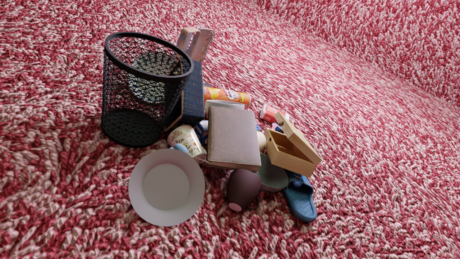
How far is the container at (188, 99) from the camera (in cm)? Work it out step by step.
Opposite edges: (200, 62), (168, 132)
Physical size ≈ 22.9 cm
Size in pixels = √((200 − 168)² + (132 − 62)²) = 77 px
Focal length ≈ 330 px
Distance from the camera = focal length × physical size / size in pixels = 330 × 22.9 / 77 = 98.1 cm
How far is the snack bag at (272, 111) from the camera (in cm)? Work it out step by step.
Opposite edges: (261, 107), (289, 119)
Physical size ≈ 11.6 cm
Size in pixels = √((289 − 261)² + (119 − 107)²) = 30 px
Distance from the camera = focal length × physical size / size in pixels = 330 × 11.6 / 30 = 127.6 cm
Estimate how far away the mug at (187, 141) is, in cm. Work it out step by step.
Opposite edges: (178, 126), (198, 164)
Physical size ≈ 12.0 cm
Size in pixels = √((198 − 178)² + (164 − 126)²) = 43 px
Distance from the camera = focal length × physical size / size in pixels = 330 × 12.0 / 43 = 92.1 cm
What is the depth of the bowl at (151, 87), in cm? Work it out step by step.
Opposite edges: (129, 74), (178, 74)
Physical size ≈ 16.4 cm
Size in pixels = 178 − 129 = 49 px
Distance from the camera = focal length × physical size / size in pixels = 330 × 16.4 / 49 = 110.4 cm
